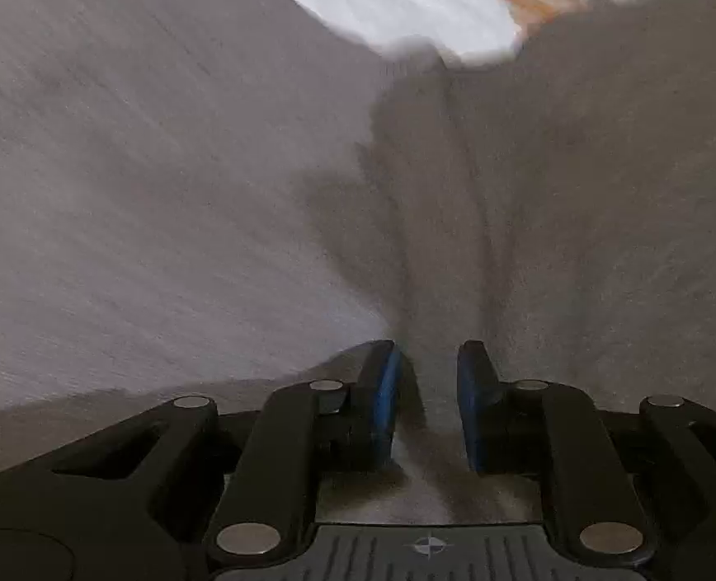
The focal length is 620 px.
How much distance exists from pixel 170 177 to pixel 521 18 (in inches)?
12.51

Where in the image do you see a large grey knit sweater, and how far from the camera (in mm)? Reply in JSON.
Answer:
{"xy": [105, 179], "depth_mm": 140}

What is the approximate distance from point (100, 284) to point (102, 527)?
0.075 m

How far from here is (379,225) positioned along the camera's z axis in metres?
0.160

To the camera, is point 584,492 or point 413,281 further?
point 413,281

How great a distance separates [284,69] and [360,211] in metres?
0.056

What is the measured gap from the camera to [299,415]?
9.3 cm

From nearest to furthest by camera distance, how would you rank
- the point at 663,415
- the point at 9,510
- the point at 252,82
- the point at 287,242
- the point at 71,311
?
1. the point at 9,510
2. the point at 663,415
3. the point at 71,311
4. the point at 287,242
5. the point at 252,82

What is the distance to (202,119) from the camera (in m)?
0.158

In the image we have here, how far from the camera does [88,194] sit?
5.39 inches

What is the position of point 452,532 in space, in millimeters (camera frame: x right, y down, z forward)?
(10, 28, 66)

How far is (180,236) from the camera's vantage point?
14.1 cm

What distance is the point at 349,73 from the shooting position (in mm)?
190

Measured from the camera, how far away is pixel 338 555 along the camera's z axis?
63mm

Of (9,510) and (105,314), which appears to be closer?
(9,510)

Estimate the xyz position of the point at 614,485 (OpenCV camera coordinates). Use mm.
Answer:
(31, 25, 69)

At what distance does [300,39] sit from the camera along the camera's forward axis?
7.53 inches

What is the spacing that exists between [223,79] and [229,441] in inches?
4.52
